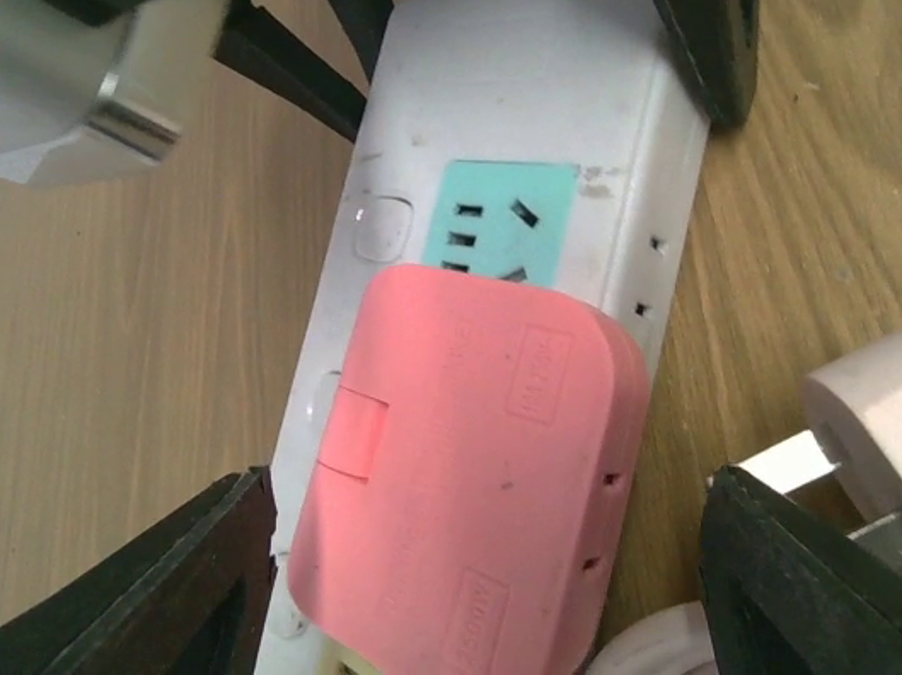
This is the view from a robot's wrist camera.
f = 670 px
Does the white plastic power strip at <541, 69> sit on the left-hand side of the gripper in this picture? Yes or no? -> No.
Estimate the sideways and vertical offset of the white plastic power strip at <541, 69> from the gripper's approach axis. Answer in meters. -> right: 0.012 and up: 0.051
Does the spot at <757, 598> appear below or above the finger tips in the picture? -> Below.
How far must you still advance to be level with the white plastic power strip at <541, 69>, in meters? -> 0.069
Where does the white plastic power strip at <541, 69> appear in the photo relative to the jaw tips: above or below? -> Above.
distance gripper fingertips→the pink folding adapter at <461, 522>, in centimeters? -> 0.9
